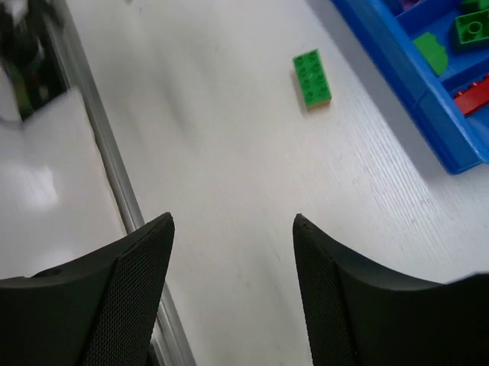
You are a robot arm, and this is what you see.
<question>Robot, how far are your fingertips from the green brick located at [313, 81]? Round it.</question>
<answer>Around 0.26 m.</answer>
<question>What is the remaining forward travel for the fingers to reach the red lego? Round it.</question>
<answer>Around 0.17 m.</answer>
<question>what sideways move puts the gripper in line with the red lego? Round it.</question>
<answer>0.23 m to the right.</answer>
